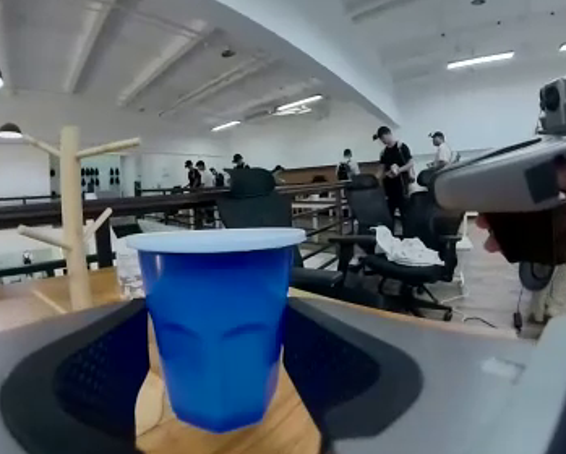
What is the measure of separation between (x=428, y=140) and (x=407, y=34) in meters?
2.30

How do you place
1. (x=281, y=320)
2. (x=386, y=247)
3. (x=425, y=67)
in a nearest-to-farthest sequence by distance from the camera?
(x=281, y=320) → (x=386, y=247) → (x=425, y=67)

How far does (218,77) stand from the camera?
177.16 inches

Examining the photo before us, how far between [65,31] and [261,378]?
4.73 meters

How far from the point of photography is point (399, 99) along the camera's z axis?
5198 mm

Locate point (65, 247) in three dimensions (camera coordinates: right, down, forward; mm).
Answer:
(-207, 29, 181)

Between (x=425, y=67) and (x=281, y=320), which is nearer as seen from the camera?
(x=281, y=320)

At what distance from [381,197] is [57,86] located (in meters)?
6.54

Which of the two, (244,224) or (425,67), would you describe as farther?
(425,67)

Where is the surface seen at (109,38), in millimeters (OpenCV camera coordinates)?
(-2667, -3051, 2547)

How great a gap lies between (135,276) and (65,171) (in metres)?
0.38

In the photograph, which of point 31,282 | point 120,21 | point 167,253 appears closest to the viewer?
point 167,253

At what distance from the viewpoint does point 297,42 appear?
1.75 metres

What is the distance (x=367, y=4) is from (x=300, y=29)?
78.19 inches

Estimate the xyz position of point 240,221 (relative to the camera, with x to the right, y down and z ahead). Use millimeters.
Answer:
(-191, -24, 1122)

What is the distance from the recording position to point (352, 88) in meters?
2.82

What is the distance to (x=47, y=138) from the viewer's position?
3655 mm

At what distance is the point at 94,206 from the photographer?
738 millimetres

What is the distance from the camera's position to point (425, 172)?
6.577 feet

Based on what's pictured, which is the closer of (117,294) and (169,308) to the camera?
(169,308)

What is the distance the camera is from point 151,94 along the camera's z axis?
4.83 metres

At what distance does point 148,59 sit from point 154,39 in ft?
2.23

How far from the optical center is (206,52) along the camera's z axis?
3.52 m
